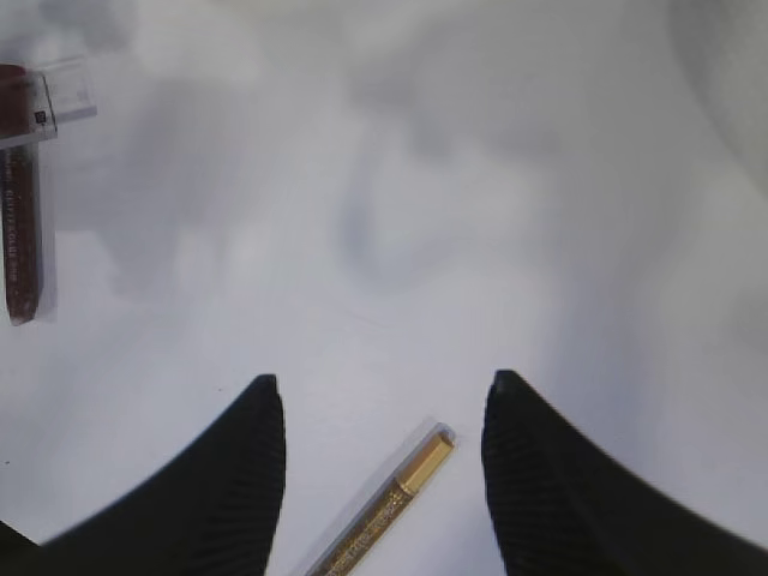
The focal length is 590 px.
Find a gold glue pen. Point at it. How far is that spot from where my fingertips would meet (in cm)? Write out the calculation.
Where the fingertips would meet: pixel (381, 388), depth ≈ 12.1 cm
Gold glue pen: pixel (391, 509), depth ≈ 30.3 cm
Forward = object depth - fingertip depth = 30.3 - 12.1 = 18.2 cm
Right of the fingertips ≈ 0.4 cm
Down from the fingertips ≈ 10.0 cm
Distance = √(forward² + right² + down²) = √(18.2² + 0.4² + 10.0²) = 20.8 cm
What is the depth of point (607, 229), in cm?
28.8
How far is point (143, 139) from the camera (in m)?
0.302
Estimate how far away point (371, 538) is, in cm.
30.6
